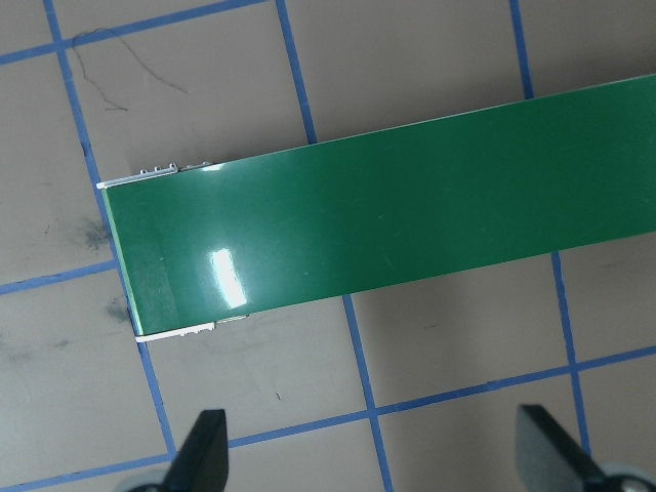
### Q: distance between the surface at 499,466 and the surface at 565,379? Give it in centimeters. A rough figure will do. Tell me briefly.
Around 13 centimetres.

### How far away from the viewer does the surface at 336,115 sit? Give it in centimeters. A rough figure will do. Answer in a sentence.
Its depth is about 51 centimetres.

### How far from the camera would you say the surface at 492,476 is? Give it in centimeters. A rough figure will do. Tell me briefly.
Depth: 57 centimetres.

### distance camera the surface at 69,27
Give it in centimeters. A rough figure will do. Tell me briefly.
50 centimetres.

